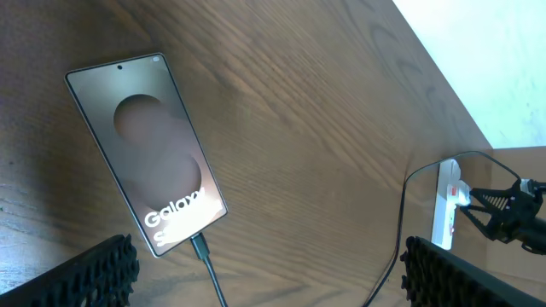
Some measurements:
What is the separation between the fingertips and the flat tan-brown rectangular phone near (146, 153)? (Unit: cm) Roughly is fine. About 18 centimetres straight-line.
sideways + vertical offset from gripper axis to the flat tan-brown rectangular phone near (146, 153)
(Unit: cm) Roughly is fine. Shift 11 centimetres to the left and 3 centimetres down.
